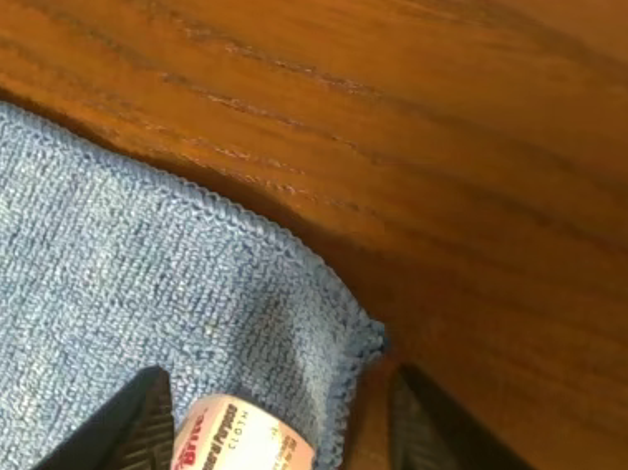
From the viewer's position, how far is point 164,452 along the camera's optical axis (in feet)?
0.325

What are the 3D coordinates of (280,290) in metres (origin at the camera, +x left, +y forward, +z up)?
(0.007, 0.109, -0.011)

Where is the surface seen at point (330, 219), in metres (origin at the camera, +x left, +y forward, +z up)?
(-0.003, 0.114, 0.003)

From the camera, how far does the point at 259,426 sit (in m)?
0.108

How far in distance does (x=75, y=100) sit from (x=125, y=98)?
1.3 cm

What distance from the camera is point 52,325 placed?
4.76 inches

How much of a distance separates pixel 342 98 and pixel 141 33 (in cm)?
4.9

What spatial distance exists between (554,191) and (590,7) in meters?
0.037

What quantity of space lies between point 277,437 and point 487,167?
0.068 m

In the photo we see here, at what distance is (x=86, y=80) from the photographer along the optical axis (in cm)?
12.1

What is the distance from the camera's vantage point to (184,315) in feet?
0.377

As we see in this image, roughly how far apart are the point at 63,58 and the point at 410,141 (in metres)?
0.083

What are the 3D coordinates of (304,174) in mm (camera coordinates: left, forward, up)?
(2, 115, 13)

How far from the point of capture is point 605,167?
0.352 ft

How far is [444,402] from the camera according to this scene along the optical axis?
0.268 feet

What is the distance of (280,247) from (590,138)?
64 millimetres

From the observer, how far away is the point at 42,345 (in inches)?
4.77

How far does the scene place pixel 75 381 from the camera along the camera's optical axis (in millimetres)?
120
